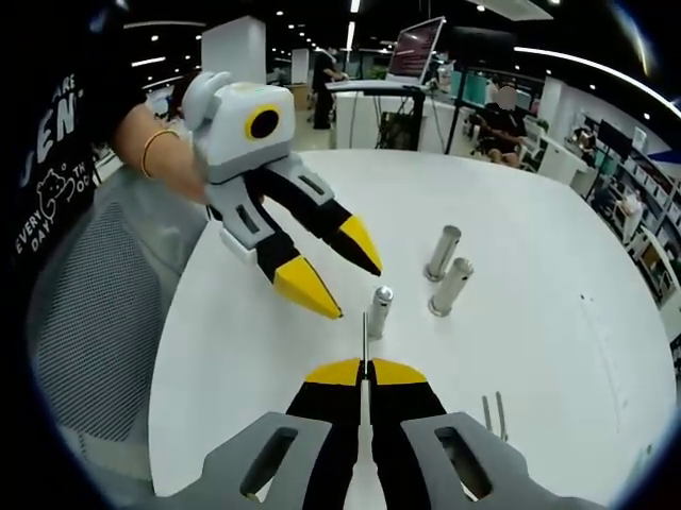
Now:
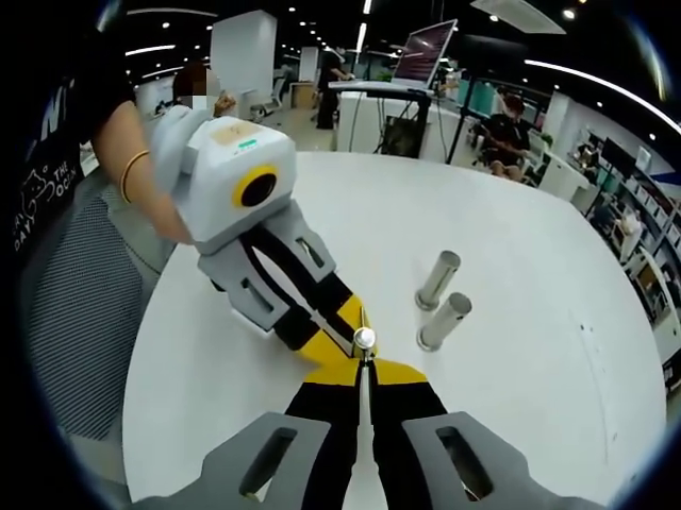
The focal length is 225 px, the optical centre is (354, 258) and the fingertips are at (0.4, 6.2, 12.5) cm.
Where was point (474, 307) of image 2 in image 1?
[476, 270]
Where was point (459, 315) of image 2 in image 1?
[464, 275]
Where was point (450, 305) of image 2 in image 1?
[455, 267]
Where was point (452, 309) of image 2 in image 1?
[457, 271]
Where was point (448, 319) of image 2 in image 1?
[455, 281]
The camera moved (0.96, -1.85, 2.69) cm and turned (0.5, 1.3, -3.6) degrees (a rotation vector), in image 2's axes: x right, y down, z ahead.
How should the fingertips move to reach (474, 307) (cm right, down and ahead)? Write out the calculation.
In image 1: (476, 270)
Lens distortion: too large to triangulate
Depth: about 22.1 cm
Right of the camera: about 13.2 cm
Down from the camera: about 5.4 cm
From the fingertips = (right, down, depth) - fingertips = (13.2, 5.4, 22.1) - (0.4, 6.2, 12.5) = (12.8, -0.8, 9.6) cm
Would the fingertips close on that exact spot? no
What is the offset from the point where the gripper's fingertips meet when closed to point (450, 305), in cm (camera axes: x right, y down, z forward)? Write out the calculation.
In image 1: (455, 267)
Lens distortion: too large to triangulate
Depth: about 14.5 cm
Right of the camera: about 6.7 cm
Down from the camera: about 3.3 cm
From the fingertips = (right, down, depth) - fingertips = (6.7, 3.3, 14.5) - (0.4, 6.2, 12.5) = (6.3, -2.9, 2.0) cm
Would the fingertips close on that exact spot? no
